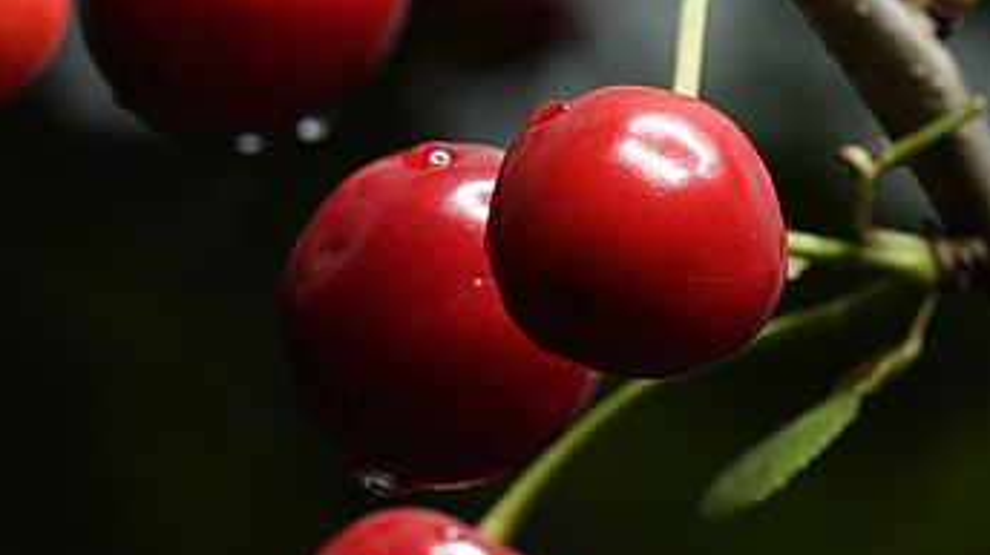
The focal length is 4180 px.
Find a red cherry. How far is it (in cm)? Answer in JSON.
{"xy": [418, 326], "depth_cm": 26.2}
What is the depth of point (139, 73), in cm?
29.0
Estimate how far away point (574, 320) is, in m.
0.25
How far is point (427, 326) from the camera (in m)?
0.26
